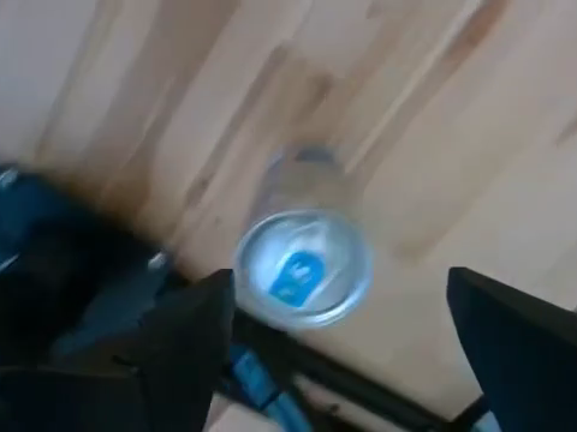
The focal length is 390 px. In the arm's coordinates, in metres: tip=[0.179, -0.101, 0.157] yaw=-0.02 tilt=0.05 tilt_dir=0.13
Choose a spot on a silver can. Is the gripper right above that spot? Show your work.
Silver can: at (302, 257)
Spot straight below the gripper: (331, 237)
Gap right in the picture ≈ -0.011 m
Gap up in the picture ≈ -0.008 m
Picture right, in the arm's axes = (cos(yaw), sin(yaw)) = (cos(-0.02), sin(-0.02)) = (1.000, -0.020)
Picture up, in the arm's axes = (-sin(yaw), cos(yaw)) = (0.020, 1.000)
Move = gap right * picture right + gap up * picture up = -0.011 * (1.000, -0.020) + (-0.008) * (0.020, 1.000) = (-0.011, -0.008) m
Target = tip + move = (0.179, -0.101) + (-0.011, -0.008) = (0.168, -0.109) m
Distance to move = sqrt((-0.011)^2 + (-0.008)^2) = 0.014 m
Lined up (within 0.02 m)? 0.014 < 0.02, so yes
